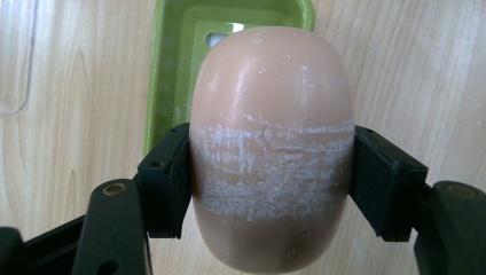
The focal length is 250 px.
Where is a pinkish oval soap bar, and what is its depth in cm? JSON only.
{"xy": [272, 132], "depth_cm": 6.5}
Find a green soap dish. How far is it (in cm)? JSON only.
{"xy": [195, 22], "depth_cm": 16.1}
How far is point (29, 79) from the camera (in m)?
0.200
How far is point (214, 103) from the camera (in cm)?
6.8
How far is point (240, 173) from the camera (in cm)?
6.7
